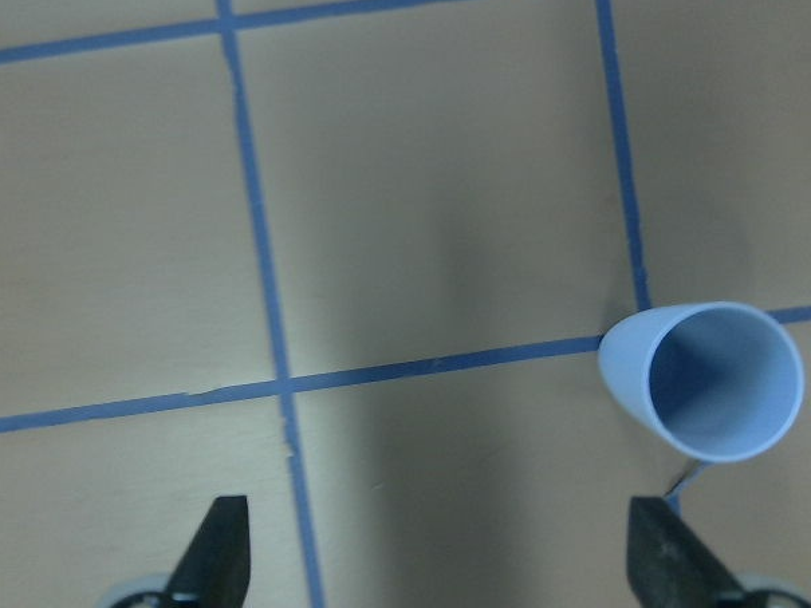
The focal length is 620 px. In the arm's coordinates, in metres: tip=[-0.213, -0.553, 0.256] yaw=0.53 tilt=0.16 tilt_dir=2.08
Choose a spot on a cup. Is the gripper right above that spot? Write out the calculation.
Cup: pixel (708, 374)
Going straight down, the gripper lands at: (408, 394)
Error right in the picture ≈ 0.184 m
Error up in the picture ≈ 0.010 m
Picture right, in the arm's axes = (cos(yaw), sin(yaw)) = (cos(0.53), sin(0.53)) = (0.863, 0.506)
Picture up, in the arm's axes = (-sin(yaw), cos(yaw)) = (-0.506, 0.863)
Move = error right * picture right + error up * picture up = 0.184 * (0.863, 0.506) + 0.010 * (-0.506, 0.863) = (0.154, 0.102) m
Goal = tip + move = (-0.213, -0.553) + (0.154, 0.102) = (-0.059, -0.451) m
Distance to move = sqrt(0.154^2 + 0.102^2) = 0.185 m
Lined up (within 0.02 m)? 0.185 >= 0.02, so no
